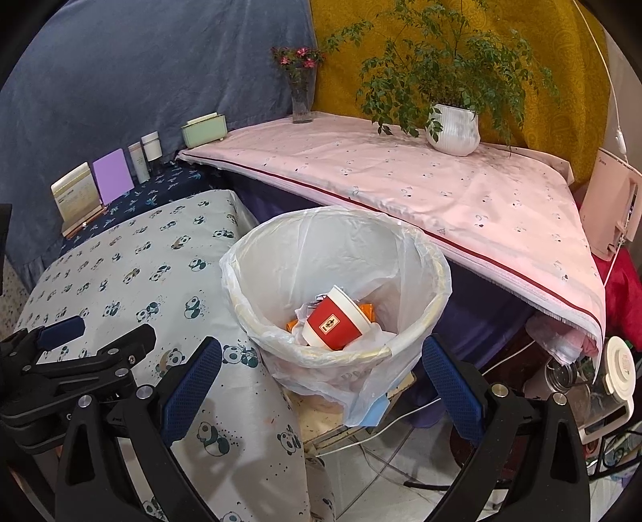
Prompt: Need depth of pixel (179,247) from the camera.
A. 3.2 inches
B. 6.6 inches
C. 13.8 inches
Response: C

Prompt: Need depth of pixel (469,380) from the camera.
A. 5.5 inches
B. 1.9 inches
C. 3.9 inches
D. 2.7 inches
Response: D

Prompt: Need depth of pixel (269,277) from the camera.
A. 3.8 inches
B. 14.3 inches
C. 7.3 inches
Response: B

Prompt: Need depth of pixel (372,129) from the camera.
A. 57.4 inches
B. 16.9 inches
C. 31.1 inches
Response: C

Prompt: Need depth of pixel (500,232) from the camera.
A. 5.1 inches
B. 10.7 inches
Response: B

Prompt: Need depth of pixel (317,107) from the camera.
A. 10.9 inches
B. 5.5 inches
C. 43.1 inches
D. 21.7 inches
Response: C

